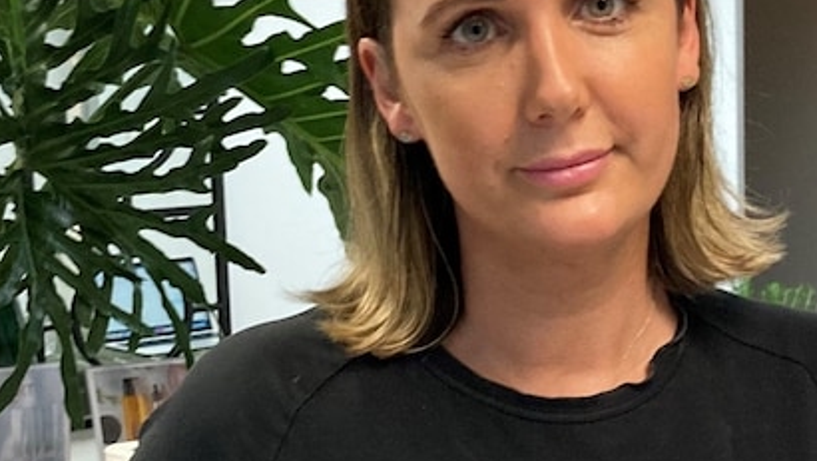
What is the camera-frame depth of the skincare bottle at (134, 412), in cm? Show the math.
Edge pixels: (134, 377), (134, 440)
Physical span across the line of sight ≈ 8.9 cm
Span in the image = 440 - 377 = 63 px
Focal length ≈ 1590 px
Distance = focal length × physical span / span in the image = 1590 × 8.9 / 63 = 224.6 cm
